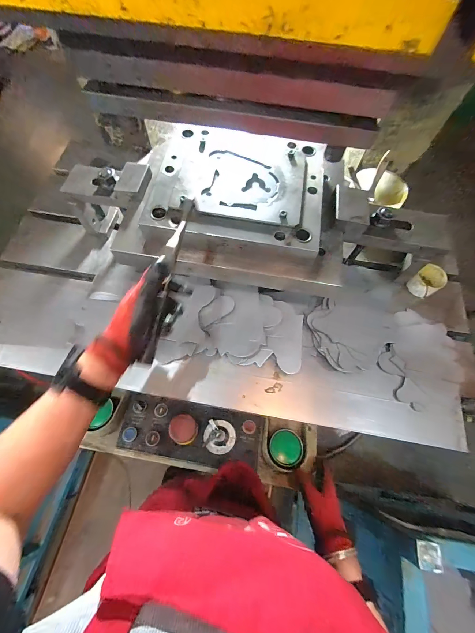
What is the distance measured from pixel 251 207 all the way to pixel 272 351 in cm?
28.1

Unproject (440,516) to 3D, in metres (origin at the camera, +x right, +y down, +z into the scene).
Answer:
(0.706, 0.698, 0.950)

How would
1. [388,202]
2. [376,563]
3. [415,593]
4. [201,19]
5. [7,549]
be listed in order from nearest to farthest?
[201,19] < [7,549] < [415,593] < [376,563] < [388,202]

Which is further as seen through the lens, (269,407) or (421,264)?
(421,264)

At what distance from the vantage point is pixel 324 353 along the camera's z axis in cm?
56.1

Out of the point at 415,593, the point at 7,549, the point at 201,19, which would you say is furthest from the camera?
the point at 415,593

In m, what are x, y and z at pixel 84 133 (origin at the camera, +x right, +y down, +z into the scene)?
(-0.445, -0.532, 0.792)

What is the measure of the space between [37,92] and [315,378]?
8.191 feet

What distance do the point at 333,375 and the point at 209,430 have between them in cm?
29.0

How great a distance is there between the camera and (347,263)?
2.275 ft

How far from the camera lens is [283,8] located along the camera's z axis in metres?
0.147

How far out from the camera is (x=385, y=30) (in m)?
0.149

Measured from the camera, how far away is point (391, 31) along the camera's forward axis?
149mm

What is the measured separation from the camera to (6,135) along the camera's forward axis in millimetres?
1921

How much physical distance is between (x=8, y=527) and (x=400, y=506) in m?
1.281

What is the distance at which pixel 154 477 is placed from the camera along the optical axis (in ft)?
1.971

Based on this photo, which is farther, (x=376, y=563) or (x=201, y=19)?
(x=376, y=563)

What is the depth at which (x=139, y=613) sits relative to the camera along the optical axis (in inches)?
6.72

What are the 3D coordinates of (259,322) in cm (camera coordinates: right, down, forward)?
(4.6, 1.3, 56.8)

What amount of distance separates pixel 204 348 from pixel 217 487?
249 mm

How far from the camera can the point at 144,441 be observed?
582mm

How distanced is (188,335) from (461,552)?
1047 millimetres
